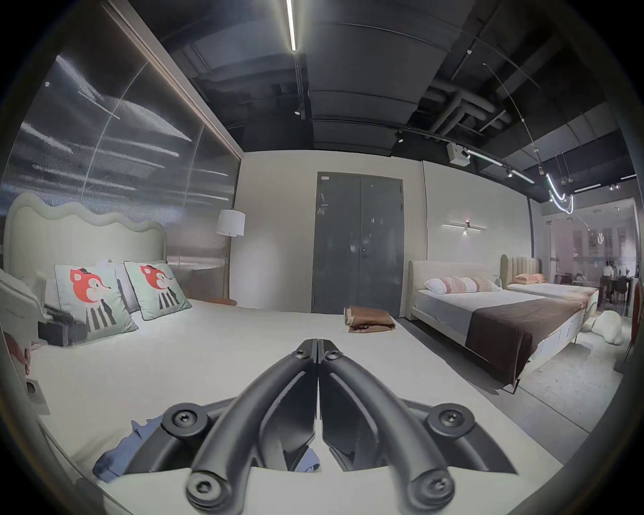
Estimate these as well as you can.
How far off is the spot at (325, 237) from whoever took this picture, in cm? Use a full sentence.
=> The spot at (325, 237) appears at a camera distance of 292.9cm.
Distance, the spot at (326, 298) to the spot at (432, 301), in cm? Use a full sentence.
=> The actual distance between the spot at (326, 298) and the spot at (432, 301) is close to 155.2cm.
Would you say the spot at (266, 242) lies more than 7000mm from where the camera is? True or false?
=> False.
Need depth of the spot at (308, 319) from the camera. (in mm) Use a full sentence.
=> Seen from the camera, the spot at (308, 319) lies at a depth of 1180mm.
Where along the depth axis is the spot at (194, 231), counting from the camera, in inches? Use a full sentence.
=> The camera sees the spot at (194, 231) at a depth of 77.1in.
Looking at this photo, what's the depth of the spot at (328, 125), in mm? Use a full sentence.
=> From the lens, the spot at (328, 125) is about 2310mm away.
